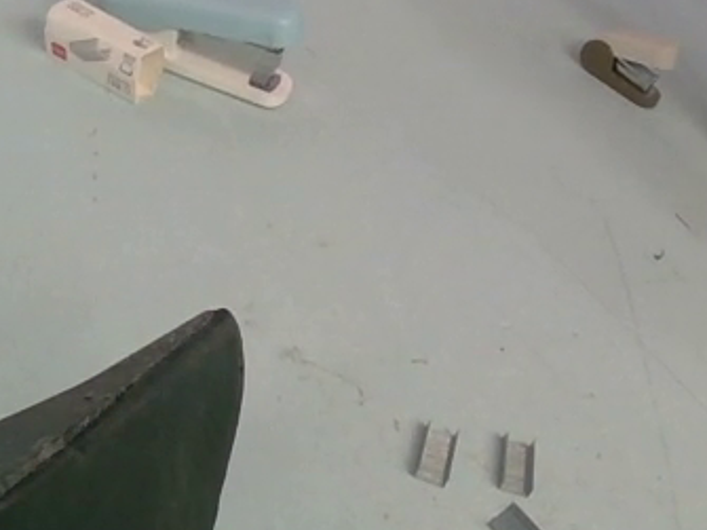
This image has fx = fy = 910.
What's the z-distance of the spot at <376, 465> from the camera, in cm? 35.9 cm.
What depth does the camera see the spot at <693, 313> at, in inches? 18.9 in.
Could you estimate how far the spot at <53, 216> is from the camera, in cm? 40.5 cm.
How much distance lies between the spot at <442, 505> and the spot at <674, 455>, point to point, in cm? 12.3 cm.
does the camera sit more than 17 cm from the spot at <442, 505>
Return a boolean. True
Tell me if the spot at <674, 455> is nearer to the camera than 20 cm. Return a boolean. False
